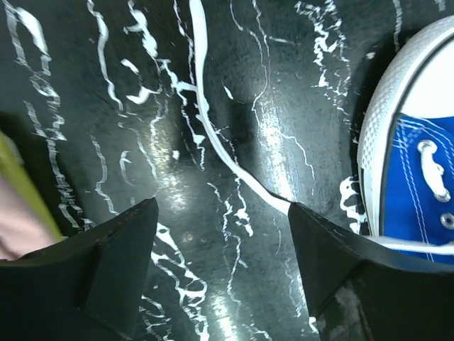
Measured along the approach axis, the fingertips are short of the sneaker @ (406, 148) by 46 mm.
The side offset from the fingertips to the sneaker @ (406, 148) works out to 117 mm right.
